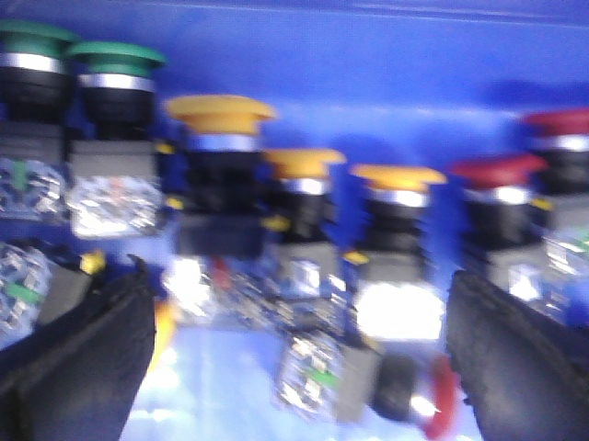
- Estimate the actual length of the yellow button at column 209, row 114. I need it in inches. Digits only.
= 1.5
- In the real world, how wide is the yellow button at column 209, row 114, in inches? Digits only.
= 0.5
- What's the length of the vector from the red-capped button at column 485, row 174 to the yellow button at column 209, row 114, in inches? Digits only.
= 4.7
